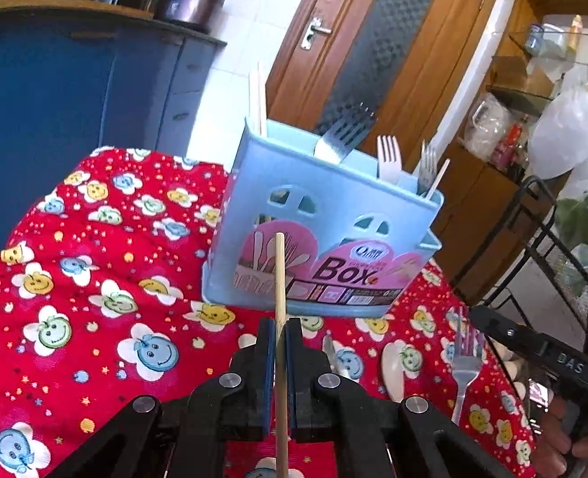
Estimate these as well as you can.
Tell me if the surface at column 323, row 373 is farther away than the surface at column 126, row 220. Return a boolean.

false

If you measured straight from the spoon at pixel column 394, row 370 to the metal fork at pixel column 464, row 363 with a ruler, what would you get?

0.064 meters or so.

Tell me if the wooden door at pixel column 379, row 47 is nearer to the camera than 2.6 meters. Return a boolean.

true

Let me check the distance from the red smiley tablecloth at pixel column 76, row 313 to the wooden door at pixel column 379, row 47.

Roughly 1.437 meters in a straight line.

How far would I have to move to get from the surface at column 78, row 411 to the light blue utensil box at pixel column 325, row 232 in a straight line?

I'd say 0.191 meters.

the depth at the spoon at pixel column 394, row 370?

The depth is 0.212 meters.

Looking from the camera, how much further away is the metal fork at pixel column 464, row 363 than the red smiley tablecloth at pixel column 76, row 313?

The metal fork at pixel column 464, row 363 is 0.025 meters farther back.

